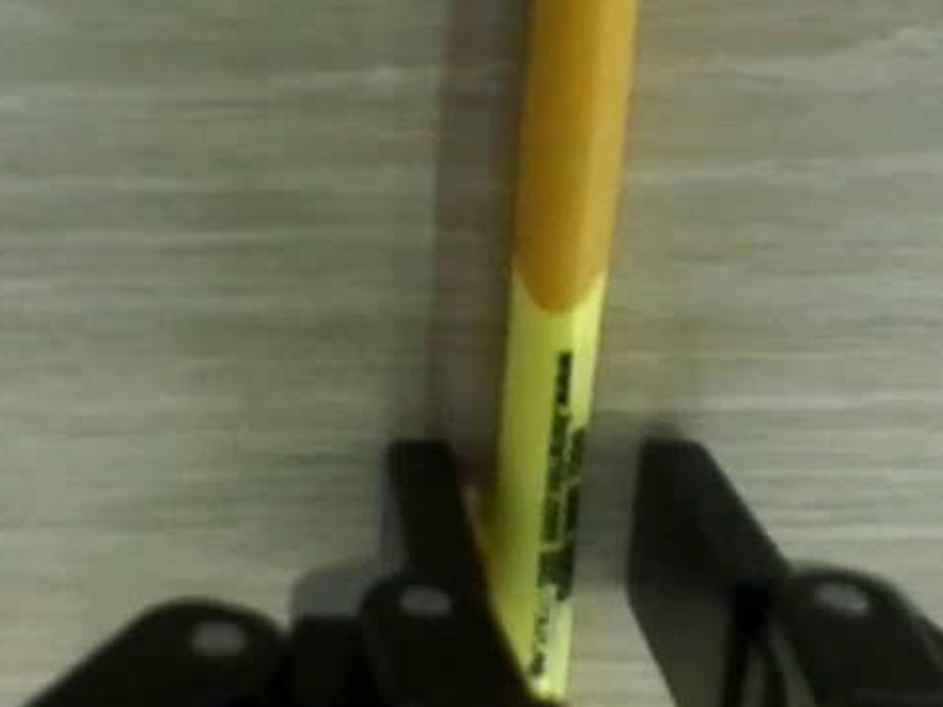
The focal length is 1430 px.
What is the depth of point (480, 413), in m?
0.17
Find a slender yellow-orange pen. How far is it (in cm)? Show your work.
Location: (577, 160)
Edge pixels: (515, 190), (615, 200)
Apparent span = sqrt((615 - 515)^2 + (200 - 190)^2) = 100 px
Actual span ≈ 1.1 cm
Depth = focal length * actual span / apparent span = 1430 * 1.1 / 100 = 15.7 cm
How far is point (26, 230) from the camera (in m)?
0.16
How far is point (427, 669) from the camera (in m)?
0.12
